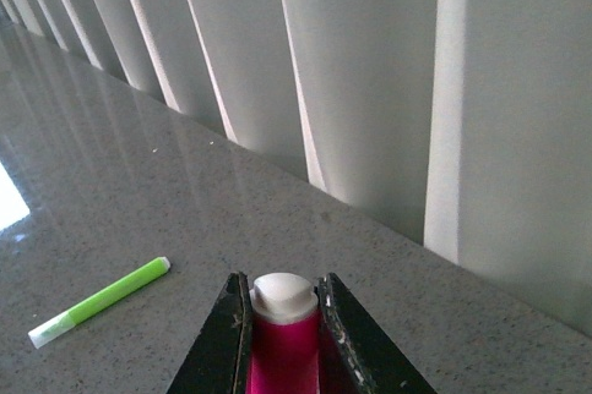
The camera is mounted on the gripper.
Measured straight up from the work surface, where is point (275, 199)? 0 mm
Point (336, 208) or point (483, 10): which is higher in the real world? point (483, 10)
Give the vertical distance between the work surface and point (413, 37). 166 mm
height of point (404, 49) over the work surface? 155 mm
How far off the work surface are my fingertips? 244 mm
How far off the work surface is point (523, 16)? 210 mm
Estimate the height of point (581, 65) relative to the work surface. 177 mm
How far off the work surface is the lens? 321 mm
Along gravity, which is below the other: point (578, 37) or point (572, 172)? point (572, 172)
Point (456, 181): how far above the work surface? 91 mm
